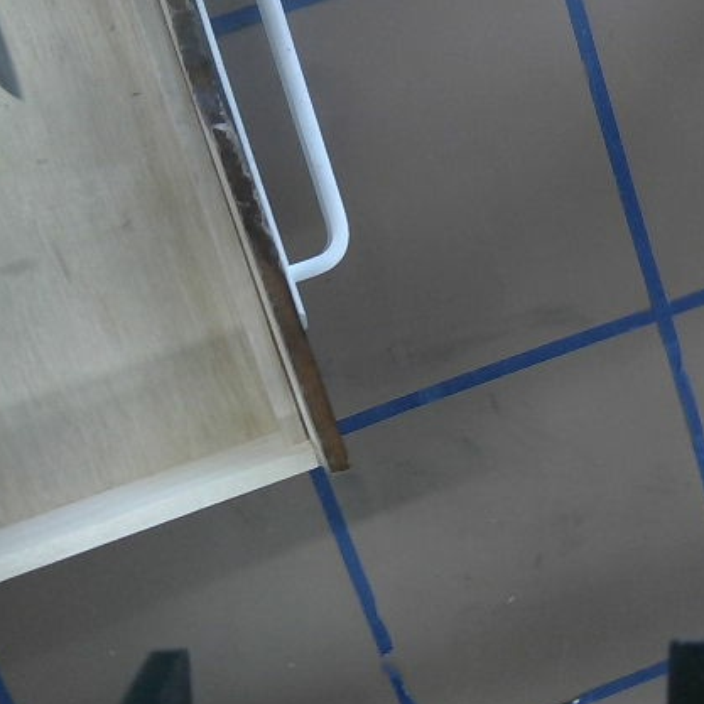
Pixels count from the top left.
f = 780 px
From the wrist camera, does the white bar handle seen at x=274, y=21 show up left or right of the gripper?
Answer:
My answer: left.
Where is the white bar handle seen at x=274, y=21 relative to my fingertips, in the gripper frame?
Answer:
It's 5.0 cm to the left, 18.7 cm up and 17.3 cm forward in the gripper's frame.
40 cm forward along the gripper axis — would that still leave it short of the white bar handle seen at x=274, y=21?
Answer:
No
